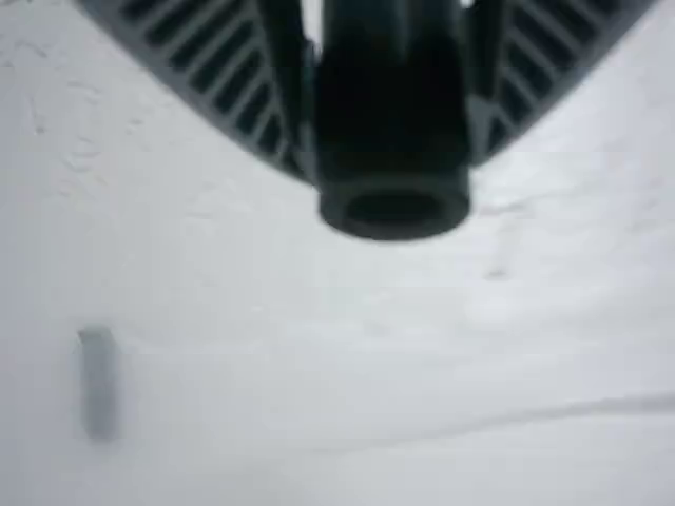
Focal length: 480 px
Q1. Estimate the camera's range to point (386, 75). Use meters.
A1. 0.083 meters

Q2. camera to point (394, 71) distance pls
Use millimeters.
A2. 83 millimeters

